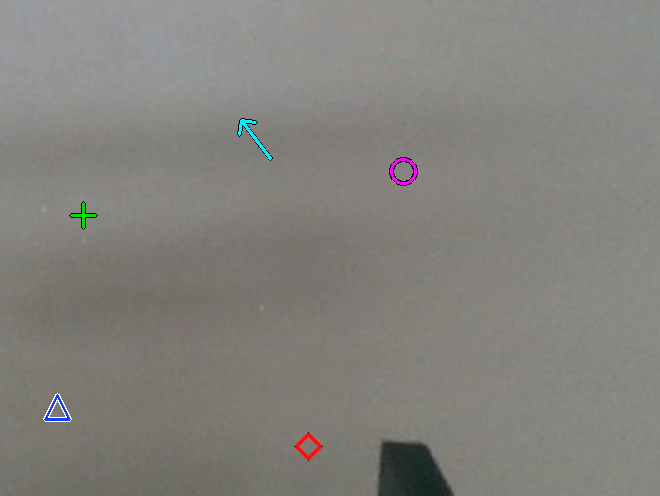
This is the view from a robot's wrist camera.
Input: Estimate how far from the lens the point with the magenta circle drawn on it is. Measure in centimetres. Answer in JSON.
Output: {"answer_cm": 61.7}
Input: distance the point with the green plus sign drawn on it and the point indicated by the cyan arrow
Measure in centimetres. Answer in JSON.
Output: {"answer_cm": 11.6}
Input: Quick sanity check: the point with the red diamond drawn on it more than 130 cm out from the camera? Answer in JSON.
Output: {"answer": false}
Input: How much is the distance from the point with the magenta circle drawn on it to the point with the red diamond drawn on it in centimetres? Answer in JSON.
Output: {"answer_cm": 19.3}
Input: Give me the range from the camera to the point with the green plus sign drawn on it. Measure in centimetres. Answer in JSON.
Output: {"answer_cm": 57.9}
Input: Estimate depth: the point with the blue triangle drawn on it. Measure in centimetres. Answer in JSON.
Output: {"answer_cm": 60.8}
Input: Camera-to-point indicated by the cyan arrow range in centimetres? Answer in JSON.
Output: {"answer_cm": 58.6}
